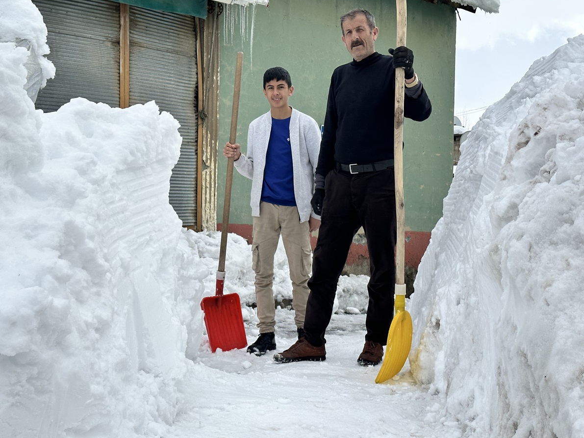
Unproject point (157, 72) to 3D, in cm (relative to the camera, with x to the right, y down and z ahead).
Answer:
(-148, -160, 613)

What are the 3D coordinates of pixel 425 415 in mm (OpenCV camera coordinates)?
(565, 833, 2384)

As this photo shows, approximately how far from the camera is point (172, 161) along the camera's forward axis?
284 cm

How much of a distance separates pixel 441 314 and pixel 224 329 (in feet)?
5.23

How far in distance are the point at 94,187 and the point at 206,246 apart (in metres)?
3.97

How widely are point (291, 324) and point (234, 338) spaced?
1506 mm

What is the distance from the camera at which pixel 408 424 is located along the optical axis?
229 centimetres

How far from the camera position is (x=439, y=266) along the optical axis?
323 centimetres

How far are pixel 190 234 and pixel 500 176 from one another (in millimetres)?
4323

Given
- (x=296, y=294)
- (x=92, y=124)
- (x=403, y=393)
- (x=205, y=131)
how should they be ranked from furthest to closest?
(x=205, y=131) > (x=296, y=294) > (x=403, y=393) > (x=92, y=124)

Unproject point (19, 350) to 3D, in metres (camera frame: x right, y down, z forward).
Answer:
(-0.66, 0.32, 1.36)

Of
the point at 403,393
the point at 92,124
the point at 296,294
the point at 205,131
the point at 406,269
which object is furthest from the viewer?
the point at 406,269

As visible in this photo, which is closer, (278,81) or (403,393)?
(403,393)

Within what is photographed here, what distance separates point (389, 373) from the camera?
9.45 ft

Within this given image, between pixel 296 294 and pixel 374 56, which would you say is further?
pixel 296 294

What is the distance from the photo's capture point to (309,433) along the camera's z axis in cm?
212

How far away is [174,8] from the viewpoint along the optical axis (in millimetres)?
5921

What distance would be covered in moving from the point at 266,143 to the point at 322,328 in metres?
1.33

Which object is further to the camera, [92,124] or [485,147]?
[485,147]

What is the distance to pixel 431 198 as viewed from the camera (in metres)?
8.34

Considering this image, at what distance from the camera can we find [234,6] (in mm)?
6371

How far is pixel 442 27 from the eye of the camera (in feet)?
27.6

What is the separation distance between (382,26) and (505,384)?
6.90 meters
